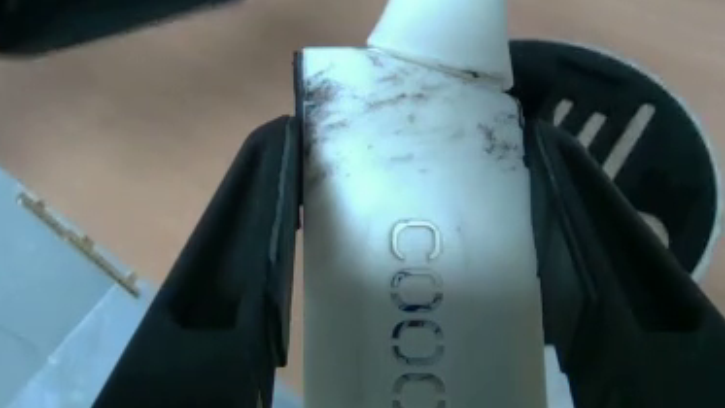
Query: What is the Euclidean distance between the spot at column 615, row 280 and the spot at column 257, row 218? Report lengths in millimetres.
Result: around 53 mm
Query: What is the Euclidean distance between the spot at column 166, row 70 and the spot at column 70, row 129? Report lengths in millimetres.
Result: around 114 mm
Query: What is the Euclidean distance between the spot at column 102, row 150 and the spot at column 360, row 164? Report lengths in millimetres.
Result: around 577 mm
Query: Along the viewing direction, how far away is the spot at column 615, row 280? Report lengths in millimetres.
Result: around 87 mm
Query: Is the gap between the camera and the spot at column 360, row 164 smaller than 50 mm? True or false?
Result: false
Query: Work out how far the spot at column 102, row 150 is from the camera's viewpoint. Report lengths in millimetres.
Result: around 628 mm
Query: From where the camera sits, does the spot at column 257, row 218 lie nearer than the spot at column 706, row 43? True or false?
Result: true
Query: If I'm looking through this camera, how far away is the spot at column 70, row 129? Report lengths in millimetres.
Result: around 653 mm
